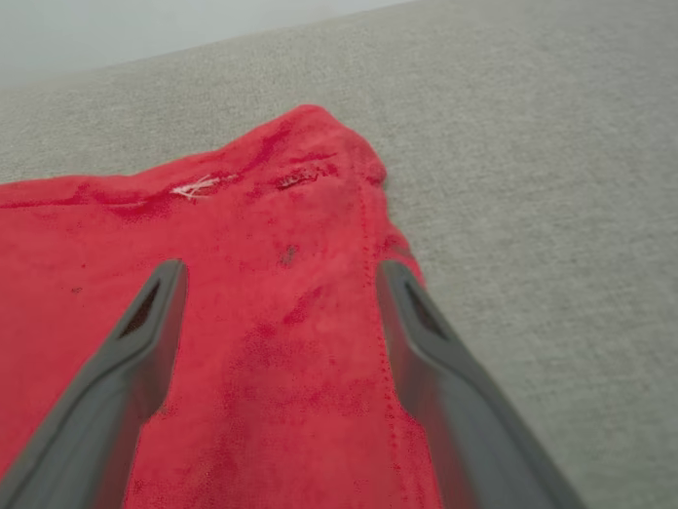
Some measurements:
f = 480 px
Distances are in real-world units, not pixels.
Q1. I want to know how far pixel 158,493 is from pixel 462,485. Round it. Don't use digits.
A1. three inches

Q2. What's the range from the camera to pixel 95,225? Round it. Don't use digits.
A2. seven inches

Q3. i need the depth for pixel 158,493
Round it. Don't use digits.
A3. four inches

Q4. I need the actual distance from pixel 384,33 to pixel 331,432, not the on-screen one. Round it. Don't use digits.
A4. ten inches

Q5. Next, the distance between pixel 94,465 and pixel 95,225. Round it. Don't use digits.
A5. five inches

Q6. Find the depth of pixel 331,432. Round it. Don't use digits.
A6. five inches

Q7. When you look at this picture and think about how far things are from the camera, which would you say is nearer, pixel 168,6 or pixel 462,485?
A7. pixel 462,485

